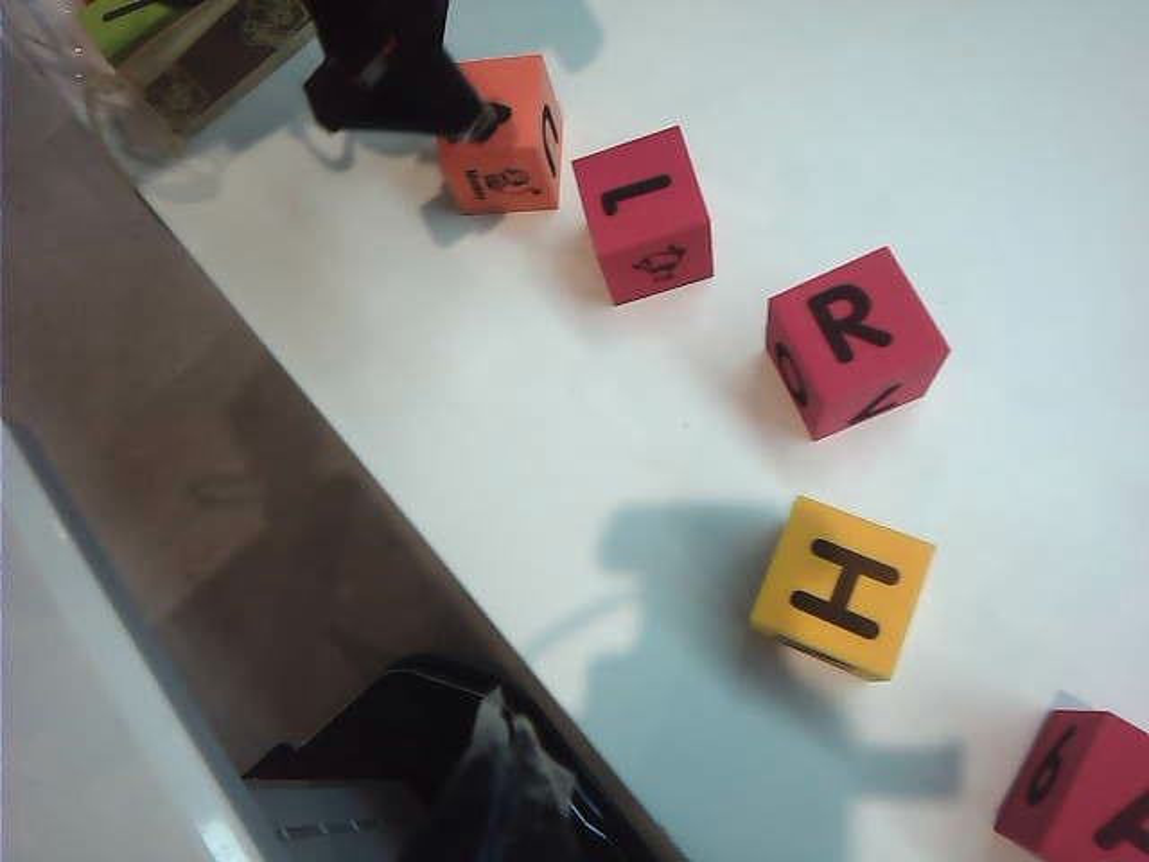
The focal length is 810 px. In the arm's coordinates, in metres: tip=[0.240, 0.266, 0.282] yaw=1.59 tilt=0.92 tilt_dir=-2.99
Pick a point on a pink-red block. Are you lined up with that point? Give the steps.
Pink-red block: pixel (1074, 807)
Going straight down, the gripper lands at: (672, 740)
Error right in the picture ≈ 0.130 m
Error up in the picture ≈ -0.016 m
Picture right, in the arm's axes = (cos(yaw), sin(yaw)) = (cos(1.59), sin(1.59)) = (-0.019, 1.000)
Picture up, in the arm's axes = (-sin(yaw), cos(yaw)) = (-1.000, -0.019)
Move = error right × picture right + error up × picture up = 0.130 × (-0.019, 1.000) + (-0.016) × (-1.000, -0.019) = (0.014, 0.130) m
New position = tip + move = (0.240, 0.266) + (0.014, 0.130) = (0.254, 0.396) m
Distance to move = √(0.014² + 0.130²) = 0.131 m
Lined up (within 0.02 m)? 0.131 ≥ 0.02, so no
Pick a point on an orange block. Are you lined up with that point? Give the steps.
Orange block: pixel (508, 171)
Going straight down, the gripper lands at: (672, 740)
Error right in the picture ≈ -0.070 m
Error up in the picture ≈ 0.249 m
Picture right, in the arm's axes = (cos(yaw), sin(yaw)) = (cos(1.59), sin(1.59)) = (-0.019, 1.000)
Picture up, in the arm's axes = (-sin(yaw), cos(yaw)) = (-1.000, -0.019)
Move = error right × picture right + error up × picture up = -0.070 × (-0.019, 1.000) + 0.249 × (-1.000, -0.019) = (-0.248, -0.075) m
New position = tip + move = (0.240, 0.266) + (-0.248, -0.075) = (-0.008, 0.191) m
Distance to move = √((-0.248)² + (-0.075)²) = 0.259 m
Lined up (within 0.02 m)? 0.259 ≥ 0.02, so no
